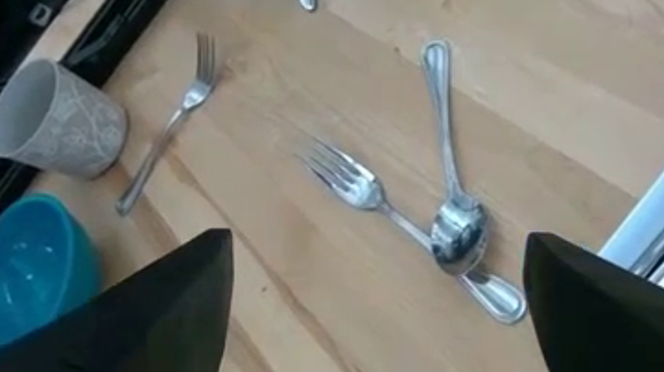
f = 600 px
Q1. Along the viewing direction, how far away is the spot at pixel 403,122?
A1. 432 mm or so.

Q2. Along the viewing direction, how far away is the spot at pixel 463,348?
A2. 362 mm or so.

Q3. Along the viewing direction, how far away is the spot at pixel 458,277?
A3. 376 mm or so.

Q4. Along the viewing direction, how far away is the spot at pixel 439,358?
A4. 368 mm or so.

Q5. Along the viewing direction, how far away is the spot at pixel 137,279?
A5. 80 mm or so.

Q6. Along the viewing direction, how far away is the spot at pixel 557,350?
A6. 97 mm or so.

